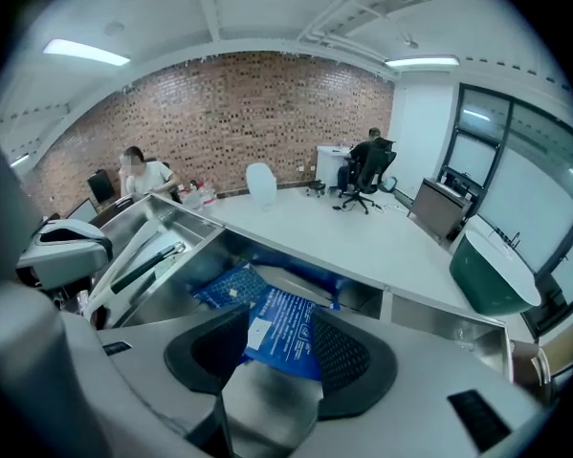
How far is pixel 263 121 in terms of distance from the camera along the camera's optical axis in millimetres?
2453

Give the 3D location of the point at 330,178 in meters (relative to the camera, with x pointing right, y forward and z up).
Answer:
(0.939, 2.968, 1.081)

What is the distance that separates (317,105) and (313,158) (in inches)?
44.64

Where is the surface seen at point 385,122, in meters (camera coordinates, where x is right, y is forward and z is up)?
(2.576, 2.942, 2.765)

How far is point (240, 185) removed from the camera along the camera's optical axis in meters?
3.098

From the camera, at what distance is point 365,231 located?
221.5cm

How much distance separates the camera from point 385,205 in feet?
9.438

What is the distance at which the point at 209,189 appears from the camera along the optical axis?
2518 mm

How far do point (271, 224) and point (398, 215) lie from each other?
101.07 inches

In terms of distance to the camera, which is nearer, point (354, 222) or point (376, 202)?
point (354, 222)

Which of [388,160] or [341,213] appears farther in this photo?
[341,213]

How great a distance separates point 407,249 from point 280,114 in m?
3.271

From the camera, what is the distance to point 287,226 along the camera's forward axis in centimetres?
232.1

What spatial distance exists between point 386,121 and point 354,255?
3745 mm

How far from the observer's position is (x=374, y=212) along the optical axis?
103.65 inches

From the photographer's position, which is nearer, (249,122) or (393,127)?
(249,122)

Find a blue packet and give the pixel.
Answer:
(284, 348)

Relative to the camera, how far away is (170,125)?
194.8 cm
